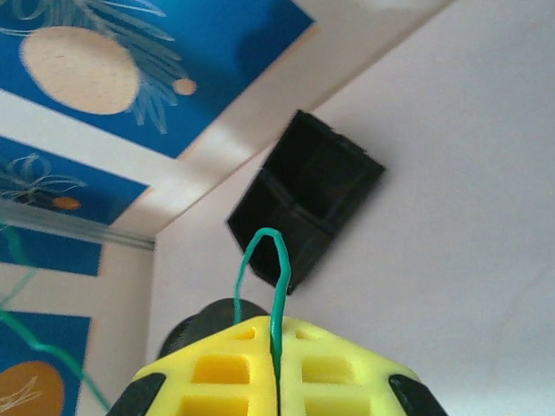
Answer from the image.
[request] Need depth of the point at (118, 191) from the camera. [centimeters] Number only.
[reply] 85.9
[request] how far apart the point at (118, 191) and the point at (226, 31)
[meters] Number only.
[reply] 0.513
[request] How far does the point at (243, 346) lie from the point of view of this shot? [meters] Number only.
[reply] 0.073
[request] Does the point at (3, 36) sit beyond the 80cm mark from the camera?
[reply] nope
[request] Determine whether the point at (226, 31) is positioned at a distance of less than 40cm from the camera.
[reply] nope
